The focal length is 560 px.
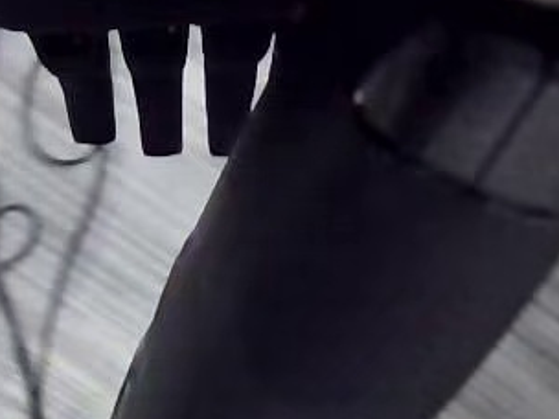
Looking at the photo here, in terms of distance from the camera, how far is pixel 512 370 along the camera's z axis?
0.694 m

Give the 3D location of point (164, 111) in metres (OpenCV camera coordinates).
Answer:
(-0.031, -0.026, 0.143)

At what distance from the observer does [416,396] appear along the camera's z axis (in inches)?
2.62

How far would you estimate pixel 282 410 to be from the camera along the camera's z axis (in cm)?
7.0

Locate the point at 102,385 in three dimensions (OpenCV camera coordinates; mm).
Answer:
(-189, 186, 585)

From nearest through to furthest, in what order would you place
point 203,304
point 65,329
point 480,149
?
point 480,149
point 203,304
point 65,329

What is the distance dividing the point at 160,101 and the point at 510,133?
0.347 feet

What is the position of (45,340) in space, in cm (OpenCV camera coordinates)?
(-24.4, 13.8, 56.4)

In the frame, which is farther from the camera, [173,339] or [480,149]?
[173,339]

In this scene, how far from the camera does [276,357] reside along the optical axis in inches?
2.61

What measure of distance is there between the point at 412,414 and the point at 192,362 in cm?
2.7

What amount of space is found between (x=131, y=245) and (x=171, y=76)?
518 millimetres

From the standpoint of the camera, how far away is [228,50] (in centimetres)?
11.2

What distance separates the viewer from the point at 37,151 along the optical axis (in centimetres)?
58.5

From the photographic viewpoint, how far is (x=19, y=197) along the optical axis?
57.0cm

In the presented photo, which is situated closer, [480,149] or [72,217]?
[480,149]

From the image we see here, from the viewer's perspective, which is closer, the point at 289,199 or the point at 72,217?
the point at 289,199

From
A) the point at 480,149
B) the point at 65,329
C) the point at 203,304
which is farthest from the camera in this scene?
the point at 65,329

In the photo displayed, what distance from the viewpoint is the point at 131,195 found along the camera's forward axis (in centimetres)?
62.8

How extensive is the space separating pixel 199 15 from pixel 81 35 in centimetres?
6.0

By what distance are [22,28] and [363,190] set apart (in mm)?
46

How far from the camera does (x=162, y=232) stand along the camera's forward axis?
639mm

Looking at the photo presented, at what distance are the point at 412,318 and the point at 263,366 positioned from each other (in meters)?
0.020
